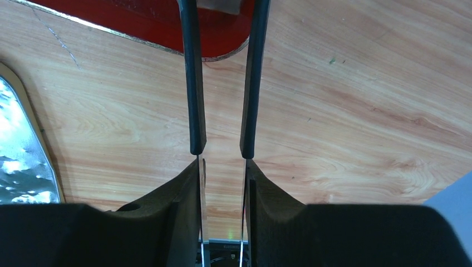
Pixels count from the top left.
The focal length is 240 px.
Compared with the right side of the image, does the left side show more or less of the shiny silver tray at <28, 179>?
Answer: more
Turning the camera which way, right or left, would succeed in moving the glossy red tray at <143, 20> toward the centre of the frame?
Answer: left
